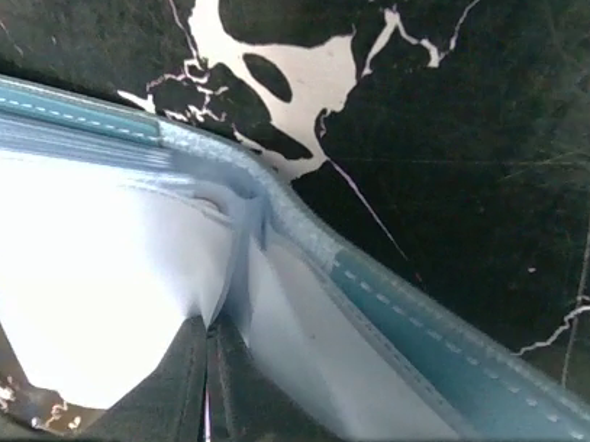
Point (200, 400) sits 0.093 meters from the camera.
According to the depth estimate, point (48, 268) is 0.149 meters from the camera.
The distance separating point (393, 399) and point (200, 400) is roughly 0.030 meters.
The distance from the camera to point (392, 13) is 0.088 meters.
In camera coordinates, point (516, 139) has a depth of 0.095 meters.
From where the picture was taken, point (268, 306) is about 0.119 meters away.
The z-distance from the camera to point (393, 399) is 0.100 meters.
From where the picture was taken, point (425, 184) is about 0.107 meters away.
